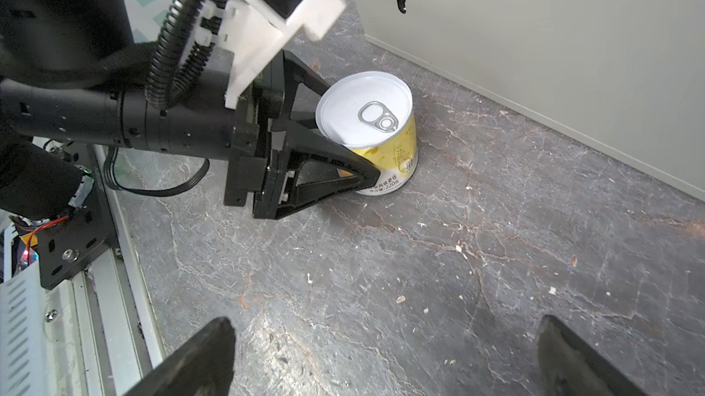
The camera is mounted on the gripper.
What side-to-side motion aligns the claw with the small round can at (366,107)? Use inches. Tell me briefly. 0.5 inches left, approximately.
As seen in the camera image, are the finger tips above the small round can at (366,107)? No.
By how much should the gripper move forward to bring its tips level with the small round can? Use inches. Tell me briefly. Close to 6.7 inches.
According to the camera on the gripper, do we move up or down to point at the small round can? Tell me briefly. Up, in the image.
